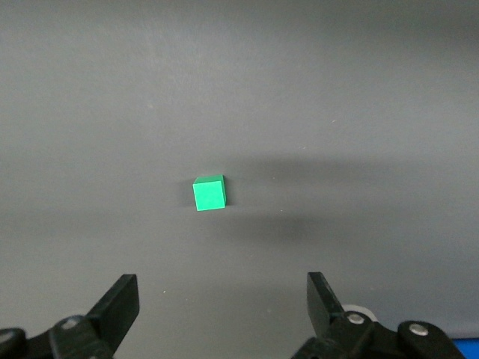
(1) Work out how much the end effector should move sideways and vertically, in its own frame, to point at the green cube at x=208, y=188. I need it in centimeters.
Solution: Left 3.0 centimeters, up 3.8 centimeters.
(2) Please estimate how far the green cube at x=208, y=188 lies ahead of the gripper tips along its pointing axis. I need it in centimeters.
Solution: 19.1 centimeters.
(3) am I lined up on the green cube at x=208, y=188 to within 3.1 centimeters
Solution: No.
